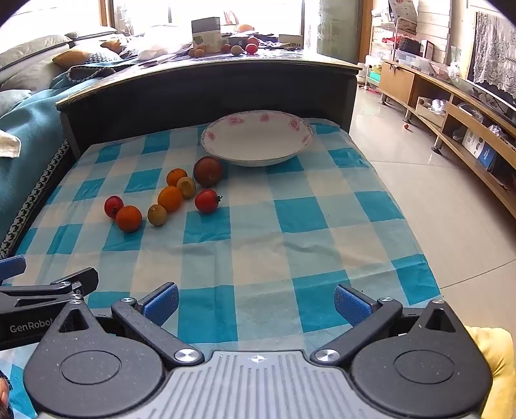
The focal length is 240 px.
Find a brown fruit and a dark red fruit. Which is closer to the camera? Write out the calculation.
Brown fruit: at (208, 172), depth ≈ 31.0 cm
Dark red fruit: at (206, 201), depth ≈ 28.1 cm
Compare the depths: 28.1 < 31.0
Closer to the camera: dark red fruit
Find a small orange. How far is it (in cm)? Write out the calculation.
Position in the image: (171, 197)
Edges: (163, 206), (179, 189)
Size in the image = √((179 - 163)² + (206 - 189)²) = 23 px
Actual size ≈ 3.0 cm
Distance from the camera = focal length · actual size / size in the image = 240 · 3.0 / 23 = 31.3 cm
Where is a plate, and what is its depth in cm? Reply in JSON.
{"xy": [253, 139], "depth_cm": 39.7}
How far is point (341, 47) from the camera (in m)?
2.09
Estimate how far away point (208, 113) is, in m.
0.43
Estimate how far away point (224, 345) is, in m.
0.18
